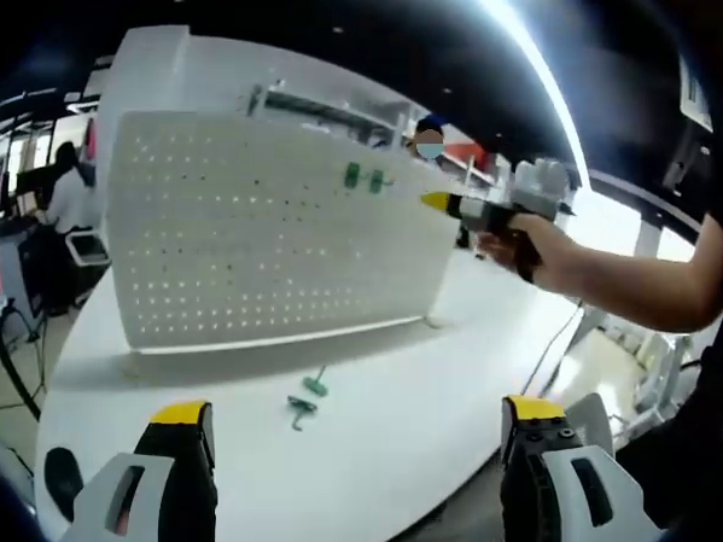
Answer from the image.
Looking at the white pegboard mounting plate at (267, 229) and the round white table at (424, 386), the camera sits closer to the white pegboard mounting plate.
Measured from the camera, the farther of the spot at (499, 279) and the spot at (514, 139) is the spot at (514, 139).
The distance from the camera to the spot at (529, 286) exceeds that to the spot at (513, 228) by 121.5cm.
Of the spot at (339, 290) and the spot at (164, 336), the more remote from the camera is the spot at (339, 290).
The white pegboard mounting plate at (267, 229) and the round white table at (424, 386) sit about 37.7cm from each other.
